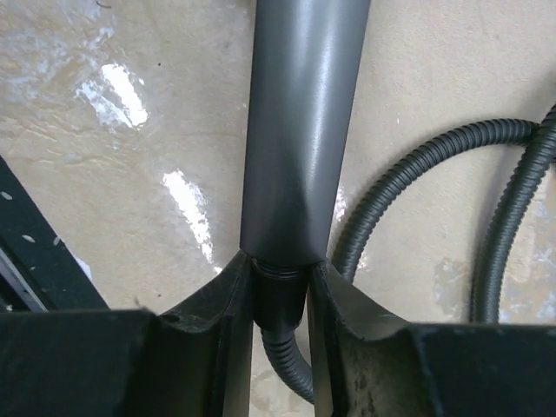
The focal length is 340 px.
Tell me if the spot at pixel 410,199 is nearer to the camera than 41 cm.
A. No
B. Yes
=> B
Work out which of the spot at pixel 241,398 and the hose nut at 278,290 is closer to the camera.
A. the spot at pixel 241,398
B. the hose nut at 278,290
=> A
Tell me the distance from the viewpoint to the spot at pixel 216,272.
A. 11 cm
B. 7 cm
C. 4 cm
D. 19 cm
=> D
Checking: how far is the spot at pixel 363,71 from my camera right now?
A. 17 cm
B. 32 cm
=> A
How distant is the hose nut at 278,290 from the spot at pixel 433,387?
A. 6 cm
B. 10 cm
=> B
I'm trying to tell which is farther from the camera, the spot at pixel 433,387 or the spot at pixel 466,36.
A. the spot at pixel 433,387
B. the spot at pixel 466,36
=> B
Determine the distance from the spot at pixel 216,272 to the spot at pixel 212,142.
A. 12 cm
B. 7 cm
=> B
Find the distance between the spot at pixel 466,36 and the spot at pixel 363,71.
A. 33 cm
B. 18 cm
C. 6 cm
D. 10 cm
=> C
